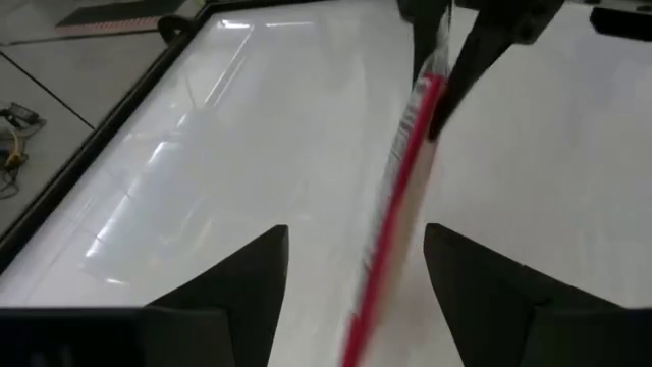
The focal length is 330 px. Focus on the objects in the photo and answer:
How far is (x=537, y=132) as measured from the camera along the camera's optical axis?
0.334 m

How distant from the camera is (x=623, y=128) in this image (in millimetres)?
315

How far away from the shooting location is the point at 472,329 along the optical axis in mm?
78

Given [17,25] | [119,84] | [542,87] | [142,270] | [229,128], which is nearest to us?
[142,270]

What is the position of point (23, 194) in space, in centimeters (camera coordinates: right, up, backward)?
(-187.3, -4.5, -200.6)

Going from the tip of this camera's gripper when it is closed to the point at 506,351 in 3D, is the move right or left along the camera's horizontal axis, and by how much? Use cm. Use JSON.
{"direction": "right", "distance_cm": 2.6}

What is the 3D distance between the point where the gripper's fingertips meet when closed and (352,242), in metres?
0.196

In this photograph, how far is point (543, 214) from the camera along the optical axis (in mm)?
282

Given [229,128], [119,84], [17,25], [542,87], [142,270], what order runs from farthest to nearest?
[17,25] > [119,84] > [229,128] > [542,87] > [142,270]

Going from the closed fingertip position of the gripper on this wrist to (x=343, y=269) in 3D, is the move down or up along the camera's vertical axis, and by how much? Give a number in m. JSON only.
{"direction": "down", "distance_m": 0.053}

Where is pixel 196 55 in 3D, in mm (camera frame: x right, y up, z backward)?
(-237, 234, -585)

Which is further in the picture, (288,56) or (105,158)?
(288,56)

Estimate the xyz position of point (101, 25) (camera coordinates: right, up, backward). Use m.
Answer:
(-2.257, 1.596, -3.238)

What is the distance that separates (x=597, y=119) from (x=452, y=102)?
10.59 inches

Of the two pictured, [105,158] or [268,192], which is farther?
[105,158]

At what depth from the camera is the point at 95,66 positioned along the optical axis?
2.774m

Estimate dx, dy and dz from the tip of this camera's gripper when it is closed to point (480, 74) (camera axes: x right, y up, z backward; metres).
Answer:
(0.061, 0.072, -0.045)

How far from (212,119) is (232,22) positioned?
289mm

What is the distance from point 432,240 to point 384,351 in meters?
0.179

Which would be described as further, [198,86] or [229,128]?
[198,86]

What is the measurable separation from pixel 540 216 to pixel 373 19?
409mm

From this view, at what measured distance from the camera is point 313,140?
0.393 m

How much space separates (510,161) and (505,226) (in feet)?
0.244

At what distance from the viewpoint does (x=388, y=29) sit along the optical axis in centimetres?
51.1

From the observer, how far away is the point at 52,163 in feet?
7.003

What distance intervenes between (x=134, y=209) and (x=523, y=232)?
1.324 feet

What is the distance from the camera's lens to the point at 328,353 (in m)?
0.251
